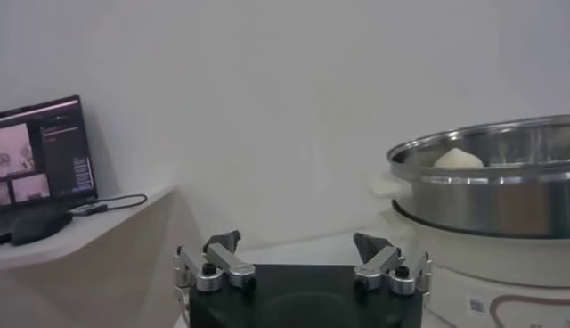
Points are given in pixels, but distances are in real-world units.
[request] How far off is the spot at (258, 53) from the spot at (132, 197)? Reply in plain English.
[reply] Around 0.417 meters.
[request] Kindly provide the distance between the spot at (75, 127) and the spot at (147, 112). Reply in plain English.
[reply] Roughly 0.166 meters in a straight line.
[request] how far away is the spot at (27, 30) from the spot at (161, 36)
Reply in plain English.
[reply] approx 0.320 meters
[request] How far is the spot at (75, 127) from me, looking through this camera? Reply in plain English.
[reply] Looks like 0.676 meters.
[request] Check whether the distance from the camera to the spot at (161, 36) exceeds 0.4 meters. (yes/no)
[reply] Yes
